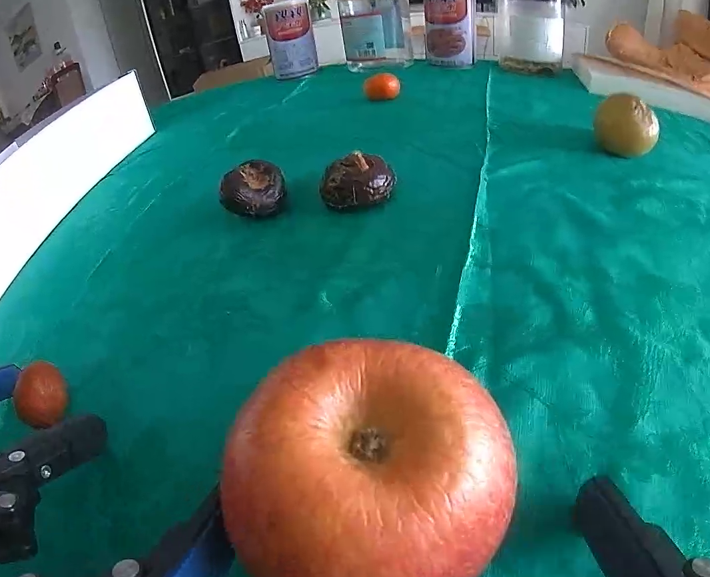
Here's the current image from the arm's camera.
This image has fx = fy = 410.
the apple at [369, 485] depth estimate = 6.3 cm
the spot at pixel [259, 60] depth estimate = 242.1 cm
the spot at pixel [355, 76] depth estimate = 46.9 cm
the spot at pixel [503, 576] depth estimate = 8.3 cm
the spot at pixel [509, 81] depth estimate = 39.6 cm
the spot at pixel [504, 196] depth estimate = 21.2 cm
